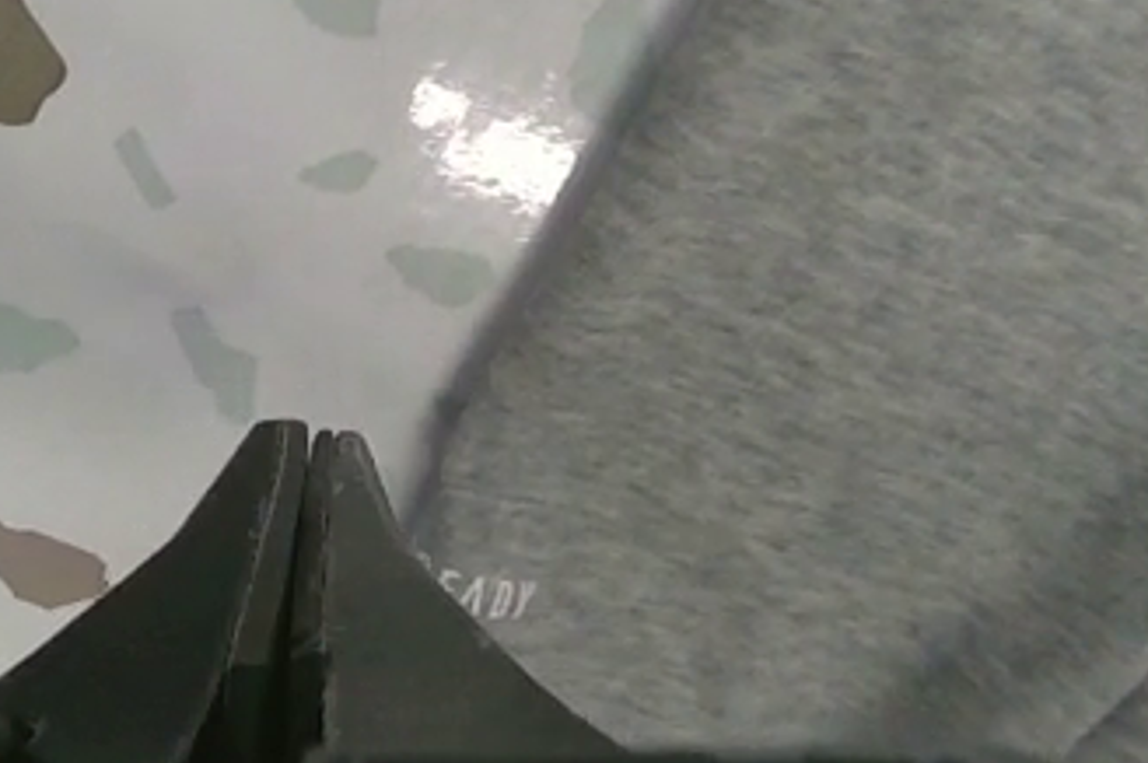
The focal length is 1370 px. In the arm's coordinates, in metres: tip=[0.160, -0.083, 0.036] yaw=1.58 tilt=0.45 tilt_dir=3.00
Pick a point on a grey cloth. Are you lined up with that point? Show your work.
Grey cloth: pixel (985, 376)
Spot straight below the gripper: (299, 335)
Offset right in the image ≈ 0.094 m
Offset up in the image ≈ -0.010 m
Image right, in the arm's axes = (cos(yaw), sin(yaw)) = (cos(1.58), sin(1.58)) = (-0.009, 1.000)
Image up, in the arm's axes = (-sin(yaw), cos(yaw)) = (-1.000, -0.009)
Move = offset right · image right + offset up · image up = 0.094 · (-0.009, 1.000) + (-0.010) · (-1.000, -0.009) = (0.009, 0.094) m
Target = tip + move = (0.160, -0.083) + (0.009, 0.094) = (0.169, 0.011) m
Distance to move = √(0.009² + 0.094²) = 0.094 m
Lined up (within 0.02 m)? 0.094 ≥ 0.02, so no
